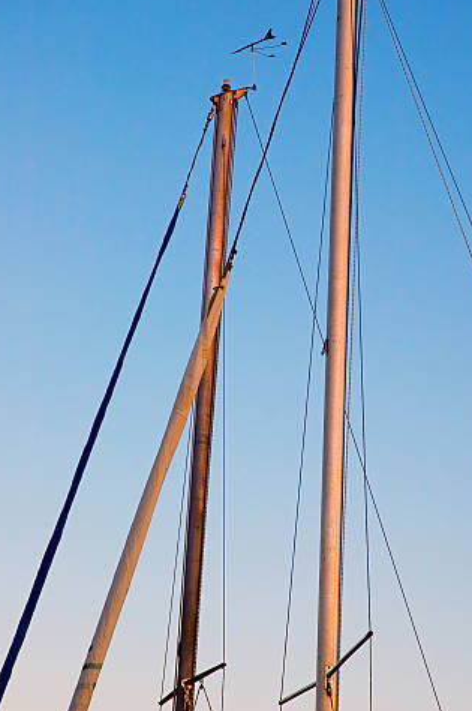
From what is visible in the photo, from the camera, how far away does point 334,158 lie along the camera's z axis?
22871mm

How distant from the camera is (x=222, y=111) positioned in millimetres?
30247

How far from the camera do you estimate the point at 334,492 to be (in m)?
20.7

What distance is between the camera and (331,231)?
22.5 meters

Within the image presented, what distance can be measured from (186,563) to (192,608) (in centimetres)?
94

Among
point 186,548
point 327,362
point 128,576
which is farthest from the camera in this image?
point 186,548

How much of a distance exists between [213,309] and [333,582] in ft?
14.8

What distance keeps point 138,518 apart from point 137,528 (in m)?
0.18

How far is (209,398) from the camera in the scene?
28.2 metres

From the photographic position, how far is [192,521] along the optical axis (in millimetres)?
27096

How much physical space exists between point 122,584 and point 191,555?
335 inches

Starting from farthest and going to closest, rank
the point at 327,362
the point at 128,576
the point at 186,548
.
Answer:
the point at 186,548
the point at 327,362
the point at 128,576

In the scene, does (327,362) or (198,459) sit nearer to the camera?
(327,362)

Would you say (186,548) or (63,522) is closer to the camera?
(63,522)

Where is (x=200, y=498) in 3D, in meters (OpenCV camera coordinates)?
(-0.68, 2.72, 27.32)

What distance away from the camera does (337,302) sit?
21.9m

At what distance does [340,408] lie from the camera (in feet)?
70.1

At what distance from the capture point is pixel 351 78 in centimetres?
2327

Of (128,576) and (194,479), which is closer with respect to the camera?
(128,576)

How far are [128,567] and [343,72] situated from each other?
9.35m

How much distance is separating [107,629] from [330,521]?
408 cm

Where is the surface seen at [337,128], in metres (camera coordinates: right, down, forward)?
(1.63, -3.63, 23.01)

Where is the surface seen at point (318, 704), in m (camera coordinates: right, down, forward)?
(1.13, 4.77, 19.68)
